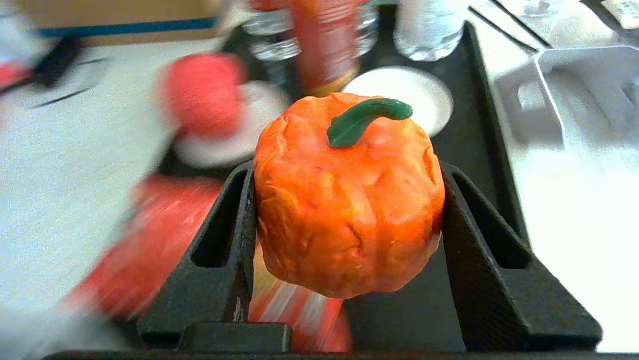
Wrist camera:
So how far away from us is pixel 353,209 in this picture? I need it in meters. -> 0.11 m.
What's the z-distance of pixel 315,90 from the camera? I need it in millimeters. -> 328 mm.
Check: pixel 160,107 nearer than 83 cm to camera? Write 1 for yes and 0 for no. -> 1
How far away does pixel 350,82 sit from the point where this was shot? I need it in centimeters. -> 34 cm.
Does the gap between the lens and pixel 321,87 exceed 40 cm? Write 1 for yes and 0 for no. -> 0
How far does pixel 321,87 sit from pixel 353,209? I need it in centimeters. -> 24 cm.
